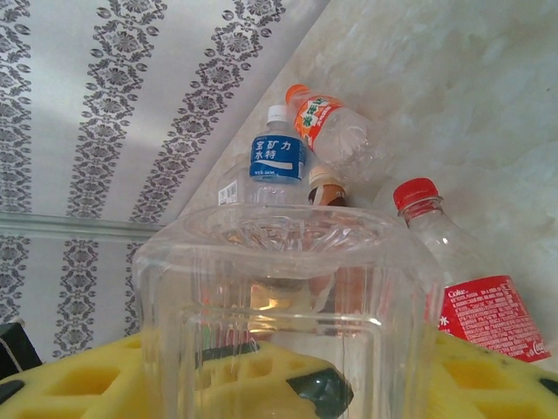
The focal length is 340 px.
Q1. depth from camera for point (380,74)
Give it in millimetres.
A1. Around 333 mm

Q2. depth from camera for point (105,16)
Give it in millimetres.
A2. Around 405 mm

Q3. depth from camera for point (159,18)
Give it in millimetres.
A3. Around 418 mm

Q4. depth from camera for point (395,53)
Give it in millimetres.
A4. Around 320 mm

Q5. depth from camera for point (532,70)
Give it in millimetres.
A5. Around 222 mm

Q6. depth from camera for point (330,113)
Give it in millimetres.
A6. Around 308 mm

